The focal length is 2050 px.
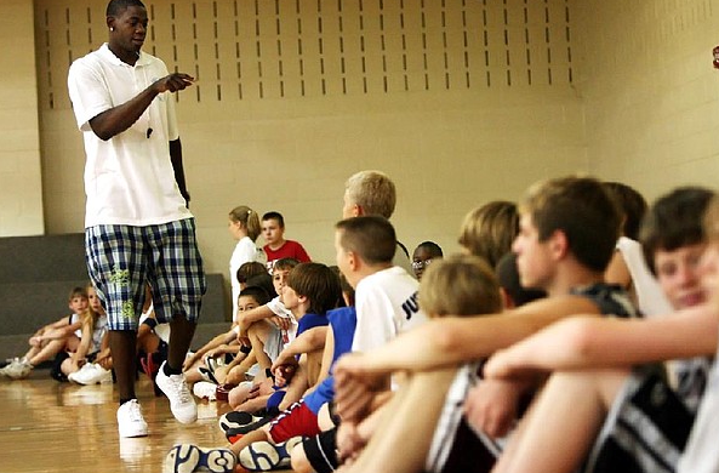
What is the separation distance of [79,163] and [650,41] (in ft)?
17.2

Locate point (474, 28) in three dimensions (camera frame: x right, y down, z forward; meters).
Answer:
(0.99, -1.79, 17.62)

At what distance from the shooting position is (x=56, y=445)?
7.83 metres

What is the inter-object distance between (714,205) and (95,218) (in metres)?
5.34

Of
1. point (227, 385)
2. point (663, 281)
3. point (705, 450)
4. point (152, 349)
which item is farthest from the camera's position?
point (152, 349)

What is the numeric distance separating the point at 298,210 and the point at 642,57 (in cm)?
363

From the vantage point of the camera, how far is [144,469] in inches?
248

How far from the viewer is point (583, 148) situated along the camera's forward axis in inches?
698

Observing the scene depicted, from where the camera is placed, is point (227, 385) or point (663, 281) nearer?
point (663, 281)

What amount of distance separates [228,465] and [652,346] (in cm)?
328

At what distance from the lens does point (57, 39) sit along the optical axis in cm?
1743

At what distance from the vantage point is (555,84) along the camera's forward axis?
58.0 ft

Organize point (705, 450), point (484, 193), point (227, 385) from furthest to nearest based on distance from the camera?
point (484, 193), point (227, 385), point (705, 450)

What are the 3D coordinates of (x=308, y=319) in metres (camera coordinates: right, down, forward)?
(-0.19, 0.30, 7.52)

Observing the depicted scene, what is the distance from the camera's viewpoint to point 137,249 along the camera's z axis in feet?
26.2

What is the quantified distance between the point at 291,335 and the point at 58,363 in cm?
636

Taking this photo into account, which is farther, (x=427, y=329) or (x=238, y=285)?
(x=238, y=285)

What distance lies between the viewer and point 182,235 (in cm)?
815

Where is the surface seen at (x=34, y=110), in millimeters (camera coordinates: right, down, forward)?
(-2709, -1046, 17101)

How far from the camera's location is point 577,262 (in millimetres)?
3579

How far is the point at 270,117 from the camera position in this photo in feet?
57.7

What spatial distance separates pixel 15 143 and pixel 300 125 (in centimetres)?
241

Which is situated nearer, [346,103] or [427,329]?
[427,329]
